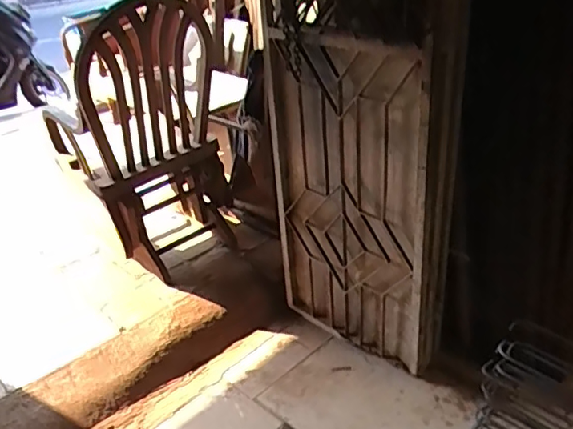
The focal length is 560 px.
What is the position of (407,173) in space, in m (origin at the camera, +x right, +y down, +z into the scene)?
(0.352, -0.120, 1.623)

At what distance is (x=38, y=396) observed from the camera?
1.889m

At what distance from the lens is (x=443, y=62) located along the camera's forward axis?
1.406 metres

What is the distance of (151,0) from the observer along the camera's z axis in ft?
6.322

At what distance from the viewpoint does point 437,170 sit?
5.181 ft

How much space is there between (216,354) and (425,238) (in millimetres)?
980

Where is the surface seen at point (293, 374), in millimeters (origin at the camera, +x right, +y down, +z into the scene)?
(26, 586, 2046)

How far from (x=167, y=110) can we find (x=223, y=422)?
4.355 feet

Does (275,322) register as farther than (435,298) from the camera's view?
Yes

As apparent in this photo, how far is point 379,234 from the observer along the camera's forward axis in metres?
1.802

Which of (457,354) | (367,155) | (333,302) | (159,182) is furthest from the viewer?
(159,182)

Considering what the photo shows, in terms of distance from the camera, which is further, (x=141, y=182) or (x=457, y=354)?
(x=141, y=182)

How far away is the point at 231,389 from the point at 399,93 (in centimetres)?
118.6

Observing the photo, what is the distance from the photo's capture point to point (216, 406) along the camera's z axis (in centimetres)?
193.8

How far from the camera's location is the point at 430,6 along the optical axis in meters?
1.318

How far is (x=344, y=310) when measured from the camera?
82.72 inches

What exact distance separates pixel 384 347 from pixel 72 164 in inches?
59.69

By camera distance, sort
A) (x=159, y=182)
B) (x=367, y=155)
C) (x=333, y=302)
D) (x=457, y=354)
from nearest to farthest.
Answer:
(x=367, y=155), (x=457, y=354), (x=333, y=302), (x=159, y=182)

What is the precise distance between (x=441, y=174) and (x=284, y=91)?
2.118ft

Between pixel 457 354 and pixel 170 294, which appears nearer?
pixel 457 354

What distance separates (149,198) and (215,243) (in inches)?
16.12

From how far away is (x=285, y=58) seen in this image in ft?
5.940

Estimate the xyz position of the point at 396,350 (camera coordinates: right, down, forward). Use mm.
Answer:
(386, 481, 1962)
